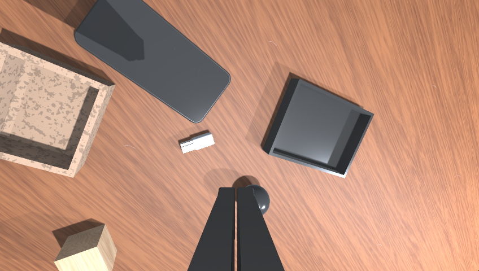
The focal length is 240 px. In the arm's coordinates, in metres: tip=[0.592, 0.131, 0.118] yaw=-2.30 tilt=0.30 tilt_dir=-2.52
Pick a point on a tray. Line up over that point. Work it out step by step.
Tray: at (48, 110)
Spot straight below the gripper: (189, 121)
Gap right in the picture ≈ -0.141 m
Gap up in the picture ≈ 0.019 m
Picture right, in the arm's axes = (cos(yaw), sin(yaw)) = (cos(-2.30), sin(-2.30)) = (-0.666, -0.746)
Picture up, in the arm's axes = (-sin(yaw), cos(yaw)) = (0.746, -0.666)
Move = gap right * picture right + gap up * picture up = -0.141 * (-0.666, -0.746) + 0.019 * (0.746, -0.666) = (0.108, 0.093) m
Goal = tip + move = (0.592, 0.131) + (0.108, 0.093) = (0.700, 0.224) m
Distance to move = sqrt(0.108^2 + 0.093^2) = 0.143 m
Lined up already (within 0.02 m)? 0.143 >= 0.02, so no
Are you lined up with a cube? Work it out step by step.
Cube: at (87, 251)
Spot straight below the gripper: (189, 121)
Gap right in the picture ≈ -0.116 m
Gap up in the picture ≈ -0.125 m
Picture right, in the arm's axes = (cos(yaw), sin(yaw)) = (cos(-2.30), sin(-2.30)) = (-0.666, -0.746)
Picture up, in the arm's axes = (-sin(yaw), cos(yaw)) = (0.746, -0.666)
Move = gap right * picture right + gap up * picture up = -0.116 * (-0.666, -0.746) + (-0.125) * (0.746, -0.666) = (-0.016, 0.170) m
Goal = tip + move = (0.592, 0.131) + (-0.016, 0.170) = (0.576, 0.301) m
Distance to move = sqrt((-0.016)^2 + 0.170^2) = 0.171 m
Lined up (within 0.02 m)? 0.171 >= 0.02, so no
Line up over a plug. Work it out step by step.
Plug: at (197, 142)
Spot straight below the gripper: (189, 121)
Gap right in the picture ≈ 0.007 m
Gap up in the picture ≈ -0.024 m
Picture right, in the arm's axes = (cos(yaw), sin(yaw)) = (cos(-2.30), sin(-2.30)) = (-0.666, -0.746)
Picture up, in the arm's axes = (-sin(yaw), cos(yaw)) = (0.746, -0.666)
Move = gap right * picture right + gap up * picture up = 0.007 * (-0.666, -0.746) + (-0.024) * (0.746, -0.666) = (-0.023, 0.011) m
Goal = tip + move = (0.592, 0.131) + (-0.023, 0.011) = (0.569, 0.142) m
Distance to move = sqrt((-0.023)^2 + 0.011^2) = 0.025 m
Lined up already (within 0.02 m)? 0.025 >= 0.02, so no
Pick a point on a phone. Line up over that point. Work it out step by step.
Phone: at (153, 56)
Spot straight below the gripper: (189, 121)
Gap right in the picture ≈ -0.036 m
Gap up in the picture ≈ 0.074 m
Picture right, in the arm's axes = (cos(yaw), sin(yaw)) = (cos(-2.30), sin(-2.30)) = (-0.666, -0.746)
Picture up, in the arm's axes = (-sin(yaw), cos(yaw)) = (0.746, -0.666)
Move = gap right * picture right + gap up * picture up = -0.036 * (-0.666, -0.746) + 0.074 * (0.746, -0.666) = (0.079, -0.022) m
Goal = tip + move = (0.592, 0.131) + (0.079, -0.022) = (0.671, 0.109) m
Distance to move = sqrt(0.079^2 + (-0.022)^2) = 0.082 m
Lined up already (within 0.02 m)? 0.082 >= 0.02, so no
